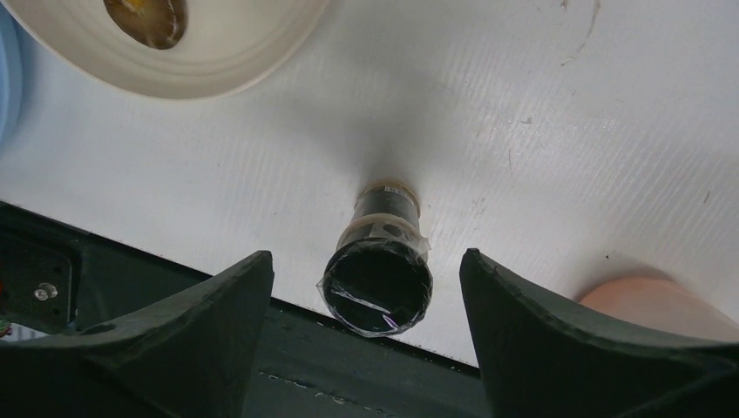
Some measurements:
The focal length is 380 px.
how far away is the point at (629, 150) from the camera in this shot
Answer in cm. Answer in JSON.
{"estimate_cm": 21.5}
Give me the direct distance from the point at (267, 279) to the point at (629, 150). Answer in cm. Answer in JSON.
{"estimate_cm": 21.1}
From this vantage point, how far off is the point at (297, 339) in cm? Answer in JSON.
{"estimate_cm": 28.4}
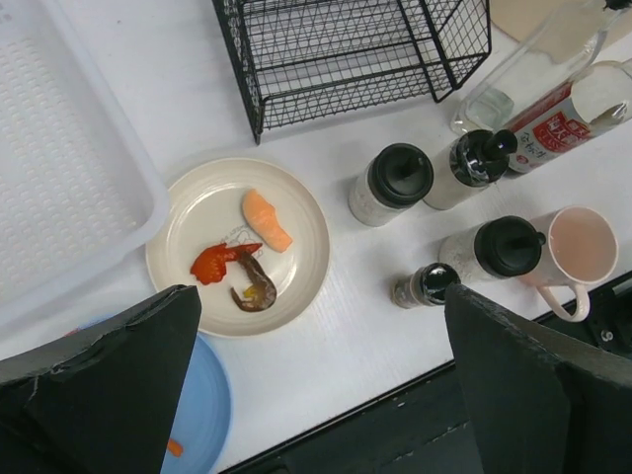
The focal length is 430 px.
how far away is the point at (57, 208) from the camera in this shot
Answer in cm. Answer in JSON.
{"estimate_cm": 46.8}
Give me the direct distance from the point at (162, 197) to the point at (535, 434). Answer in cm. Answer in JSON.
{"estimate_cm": 36.1}
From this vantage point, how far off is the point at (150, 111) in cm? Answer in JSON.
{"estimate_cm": 50.4}
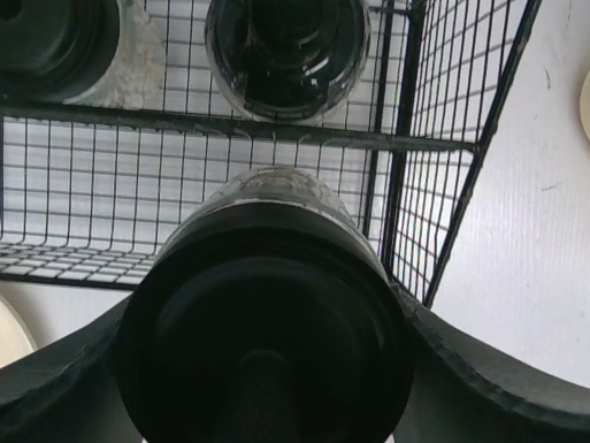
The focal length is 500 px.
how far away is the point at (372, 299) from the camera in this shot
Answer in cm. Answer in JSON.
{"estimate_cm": 10.1}
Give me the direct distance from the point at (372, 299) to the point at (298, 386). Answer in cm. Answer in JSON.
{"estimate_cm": 2.4}
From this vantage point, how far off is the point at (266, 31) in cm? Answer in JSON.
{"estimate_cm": 16.6}
